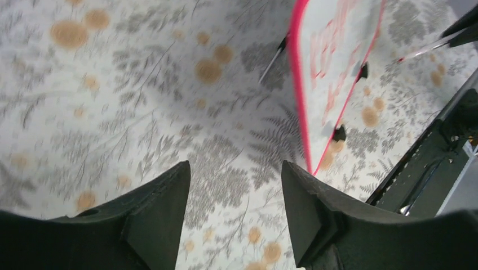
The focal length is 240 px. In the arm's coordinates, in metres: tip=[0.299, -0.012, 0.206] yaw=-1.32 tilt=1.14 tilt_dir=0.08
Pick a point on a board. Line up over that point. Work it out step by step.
Board: at (333, 61)
Going straight down, the gripper lands at: (189, 182)
Offset right in the picture ≈ 0.122 m
Offset up in the picture ≈ 0.122 m
Picture right, in the arm's axes = (cos(yaw), sin(yaw)) = (cos(-1.32), sin(-1.32)) = (0.248, -0.969)
Picture up, in the arm's axes = (-sin(yaw), cos(yaw)) = (0.969, 0.248)
Move = offset right · picture right + offset up · picture up = 0.122 · (0.248, -0.969) + 0.122 · (0.969, 0.248) = (0.148, -0.088) m
Goal = tip + move = (0.299, -0.012) + (0.148, -0.088) = (0.447, -0.100) m
Distance to move = √(0.148² + (-0.088)²) = 0.172 m
Lined up before moving (within 0.02 m)? 0.172 ≥ 0.02, so no
